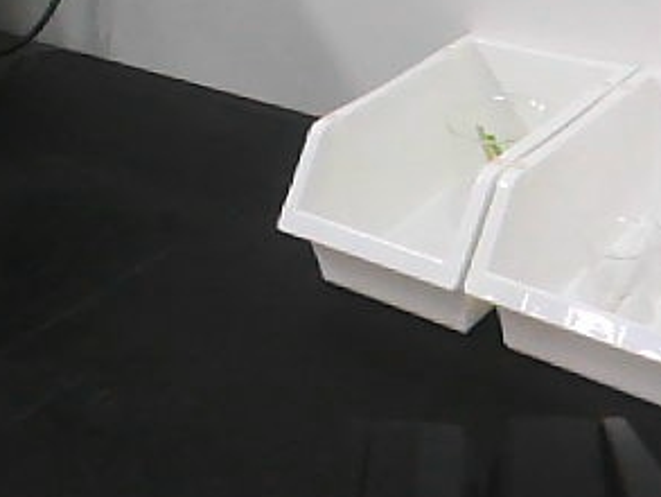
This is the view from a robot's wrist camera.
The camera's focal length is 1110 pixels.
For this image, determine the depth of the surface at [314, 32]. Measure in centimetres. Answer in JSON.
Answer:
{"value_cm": 102.1}
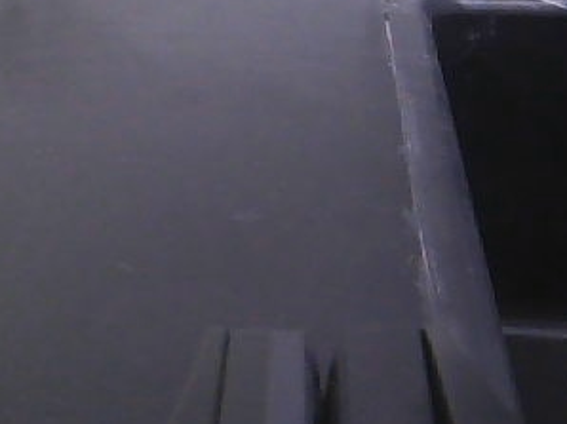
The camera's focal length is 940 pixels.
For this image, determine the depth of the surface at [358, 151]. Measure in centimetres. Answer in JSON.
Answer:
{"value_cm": 45.4}
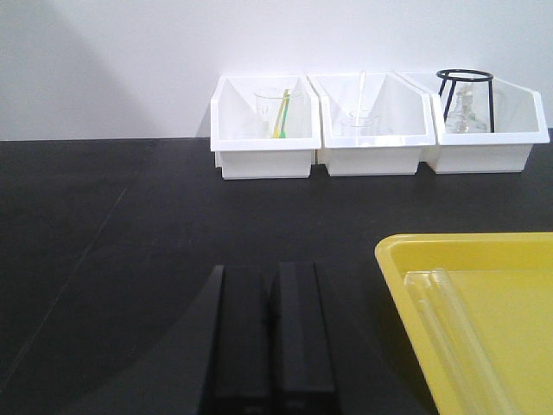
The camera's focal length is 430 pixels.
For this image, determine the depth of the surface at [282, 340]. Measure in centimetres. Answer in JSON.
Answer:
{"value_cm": 8.3}
